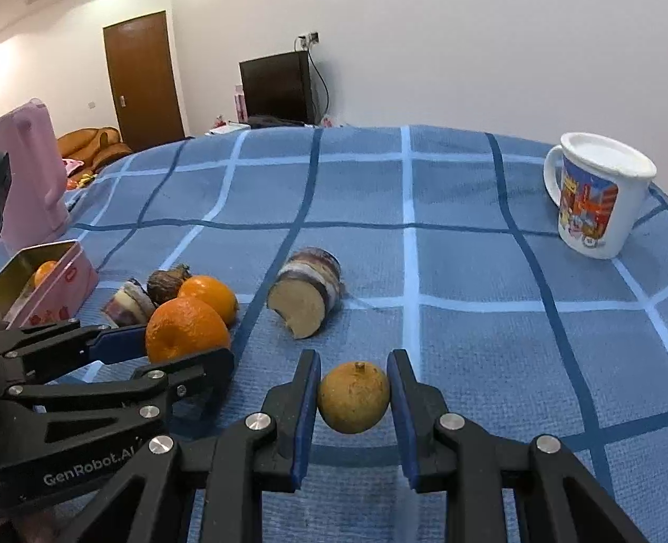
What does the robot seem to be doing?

Gripping a small round fruit

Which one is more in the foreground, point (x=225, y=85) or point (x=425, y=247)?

point (x=425, y=247)

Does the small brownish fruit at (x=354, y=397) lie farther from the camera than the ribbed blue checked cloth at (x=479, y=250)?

No.

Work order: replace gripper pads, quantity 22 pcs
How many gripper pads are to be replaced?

22 pcs

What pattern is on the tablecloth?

Light and dark checked lines

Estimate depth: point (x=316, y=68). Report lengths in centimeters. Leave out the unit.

161.0

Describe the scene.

Black gripper jaws hold a small round brownish fruit above a table covered with a blue checked cloth. Oranges, chunks of a striped, cut root-like item, a pink box and a white printed mug are also on the table. Behind it are a brown door, a brown leather seat and a dark screen against a pale wall.

